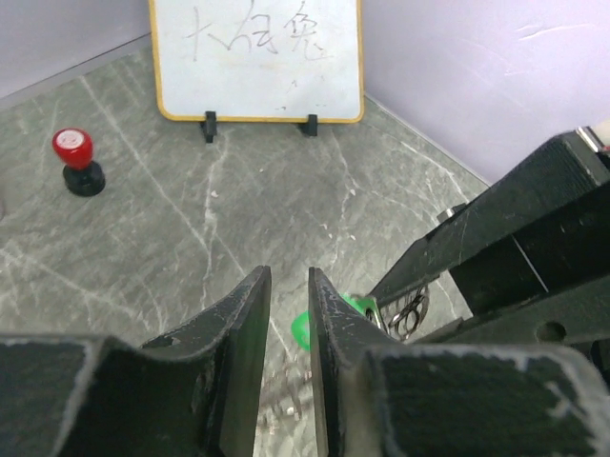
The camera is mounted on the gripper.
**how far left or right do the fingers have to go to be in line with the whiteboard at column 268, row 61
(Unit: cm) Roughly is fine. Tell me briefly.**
That's 6 centimeters left.

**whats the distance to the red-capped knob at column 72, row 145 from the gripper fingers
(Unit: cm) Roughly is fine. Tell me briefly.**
33 centimeters in a straight line.

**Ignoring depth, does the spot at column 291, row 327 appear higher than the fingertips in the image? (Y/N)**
N.

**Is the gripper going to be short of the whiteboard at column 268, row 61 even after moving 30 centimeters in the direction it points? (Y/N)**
Y

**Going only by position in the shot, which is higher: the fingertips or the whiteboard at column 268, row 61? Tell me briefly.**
In the shot, the whiteboard at column 268, row 61 appears higher than the fingertips.

